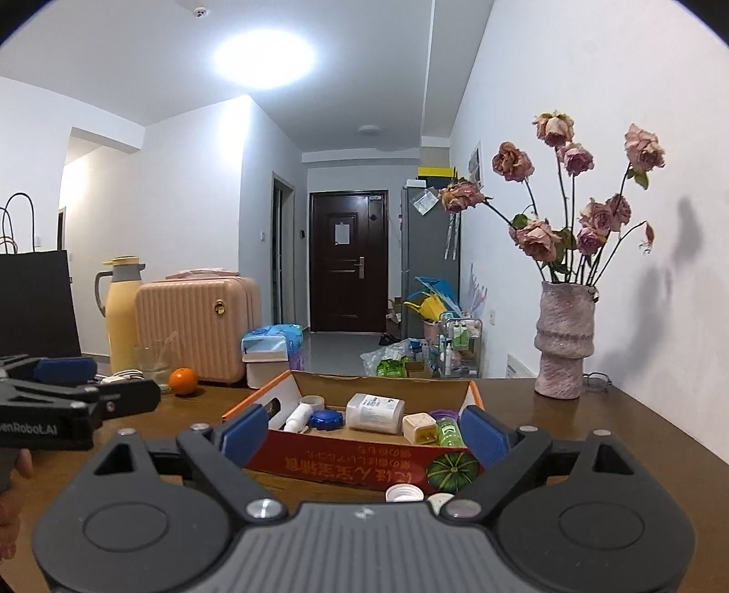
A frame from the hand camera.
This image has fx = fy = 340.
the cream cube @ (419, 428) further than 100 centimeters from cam No
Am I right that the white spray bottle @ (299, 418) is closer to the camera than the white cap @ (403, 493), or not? No
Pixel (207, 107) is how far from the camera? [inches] 102.3 inches
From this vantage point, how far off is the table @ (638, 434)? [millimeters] 430 millimeters
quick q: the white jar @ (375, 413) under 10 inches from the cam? No
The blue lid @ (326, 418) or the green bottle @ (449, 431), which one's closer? The green bottle
